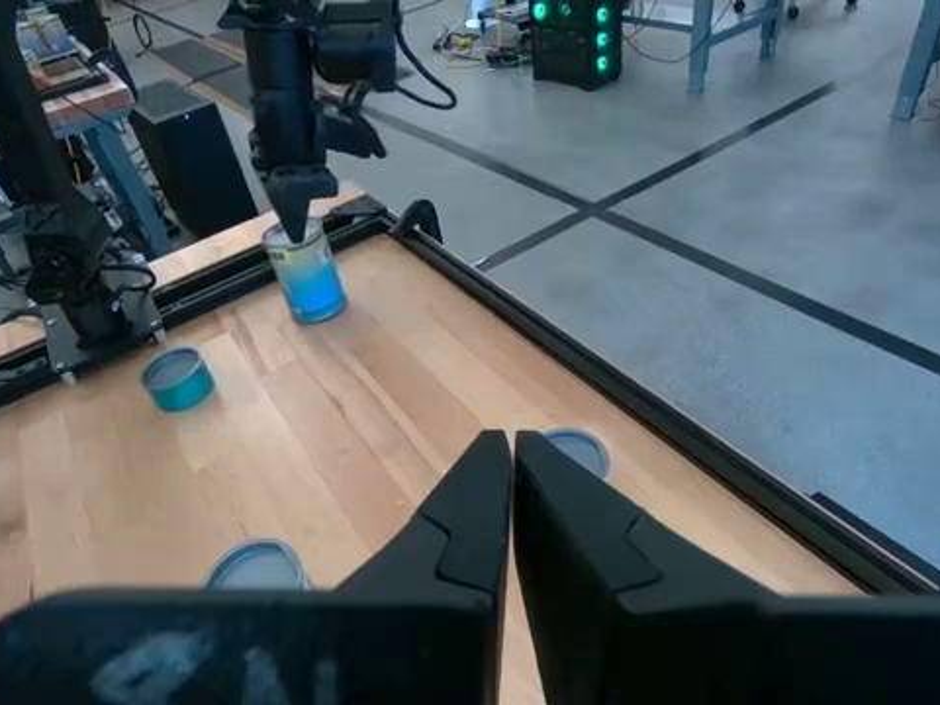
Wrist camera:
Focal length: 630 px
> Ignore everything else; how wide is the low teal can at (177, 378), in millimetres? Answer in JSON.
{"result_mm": 60}
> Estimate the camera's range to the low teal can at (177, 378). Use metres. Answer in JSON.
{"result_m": 0.644}
